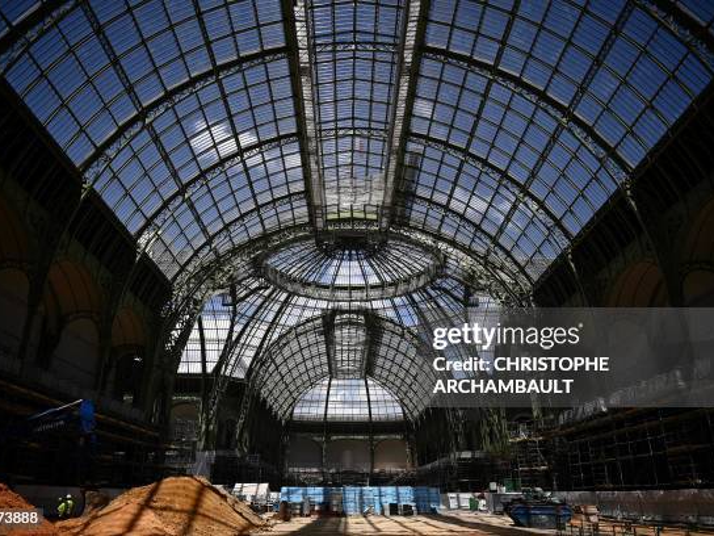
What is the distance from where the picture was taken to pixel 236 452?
63047mm

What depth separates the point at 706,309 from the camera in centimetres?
3033

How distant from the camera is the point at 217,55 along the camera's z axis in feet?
106

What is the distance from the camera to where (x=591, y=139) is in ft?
107

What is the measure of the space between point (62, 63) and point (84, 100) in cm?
248

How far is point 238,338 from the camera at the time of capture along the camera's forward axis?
196 feet

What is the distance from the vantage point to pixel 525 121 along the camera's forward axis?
120 ft

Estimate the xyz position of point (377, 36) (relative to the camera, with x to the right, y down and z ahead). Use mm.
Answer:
(1240, -14201, 34939)

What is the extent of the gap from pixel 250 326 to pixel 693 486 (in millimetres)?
47363

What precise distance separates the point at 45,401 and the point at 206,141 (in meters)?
18.9

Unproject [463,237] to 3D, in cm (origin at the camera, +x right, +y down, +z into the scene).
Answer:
(966, -279, 5171)

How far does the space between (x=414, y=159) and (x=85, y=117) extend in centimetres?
2455

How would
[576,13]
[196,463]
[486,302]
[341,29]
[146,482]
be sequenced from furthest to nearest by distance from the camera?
[486,302] → [196,463] → [146,482] → [341,29] → [576,13]

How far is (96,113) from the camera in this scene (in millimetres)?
29286

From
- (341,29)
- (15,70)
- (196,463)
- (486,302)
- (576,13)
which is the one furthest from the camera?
(486,302)

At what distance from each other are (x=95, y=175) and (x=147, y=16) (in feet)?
28.3

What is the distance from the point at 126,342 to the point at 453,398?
138 ft

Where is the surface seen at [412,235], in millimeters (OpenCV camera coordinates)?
(4991, -2885, 51178)

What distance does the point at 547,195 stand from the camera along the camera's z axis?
4013 centimetres

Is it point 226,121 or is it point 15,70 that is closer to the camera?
point 15,70

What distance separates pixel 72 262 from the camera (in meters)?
32.4

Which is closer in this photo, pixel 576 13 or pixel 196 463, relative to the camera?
pixel 576 13

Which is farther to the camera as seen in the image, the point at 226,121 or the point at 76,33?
the point at 226,121
